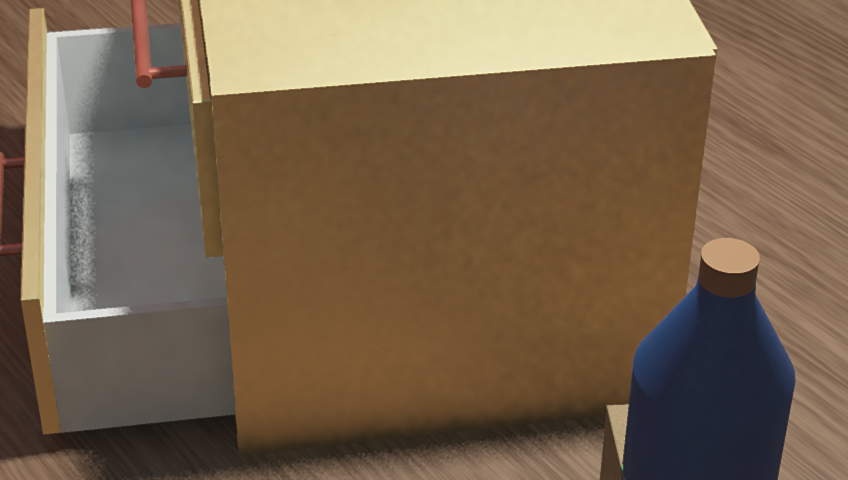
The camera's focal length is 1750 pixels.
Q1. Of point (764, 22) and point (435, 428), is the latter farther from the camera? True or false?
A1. False

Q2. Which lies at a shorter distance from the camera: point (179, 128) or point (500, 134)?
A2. Point (500, 134)

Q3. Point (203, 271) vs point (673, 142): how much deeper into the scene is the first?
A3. Approx. 0.8 ft

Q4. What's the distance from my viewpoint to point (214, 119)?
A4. Approx. 3.5 ft

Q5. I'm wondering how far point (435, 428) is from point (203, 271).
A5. Approx. 0.8 ft

